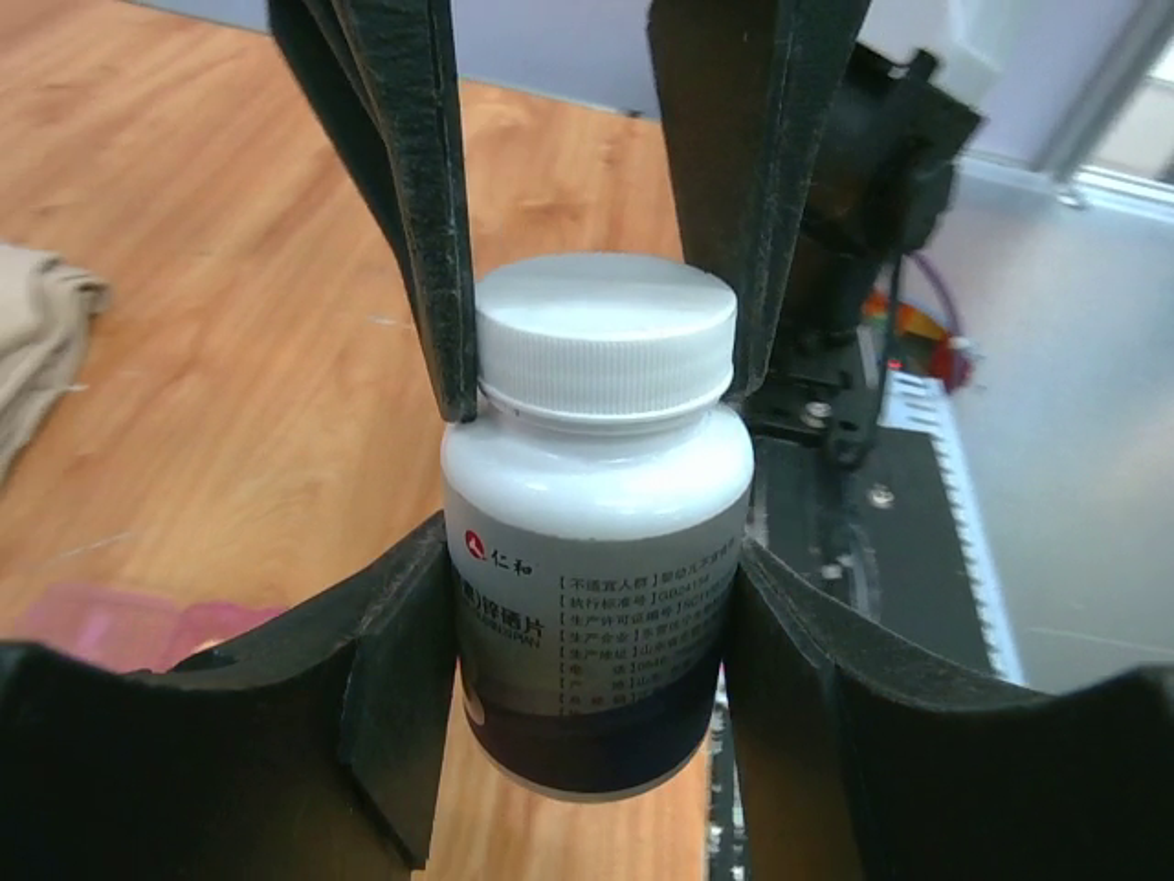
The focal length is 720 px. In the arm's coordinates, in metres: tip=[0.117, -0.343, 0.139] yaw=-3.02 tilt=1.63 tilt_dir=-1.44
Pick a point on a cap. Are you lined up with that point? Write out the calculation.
Cap: pixel (606, 336)
Going straight down, the gripper lands at: (594, 536)
Gap right in the image: about -0.007 m
Gap up in the image: about -0.019 m (as if seen from straight overhead; perspective puts the point's pixel above the landing spot)
Image right, in the arm's axes = (cos(yaw), sin(yaw)) = (cos(-3.02), sin(-3.02)) = (-0.993, -0.121)
Image up, in the arm's axes = (-sin(yaw), cos(yaw)) = (0.121, -0.993)
Move = gap right * image right + gap up * image up = -0.007 * (-0.993, -0.121) + (-0.019) * (0.121, -0.993) = (0.005, 0.020) m
Target = tip + move = (0.117, -0.343) + (0.005, 0.020) = (0.122, -0.323) m
Distance to move = sqrt(0.005^2 + 0.020^2) = 0.021 m
Lined up (within 0.02 m)? 0.021 >= 0.02, so no
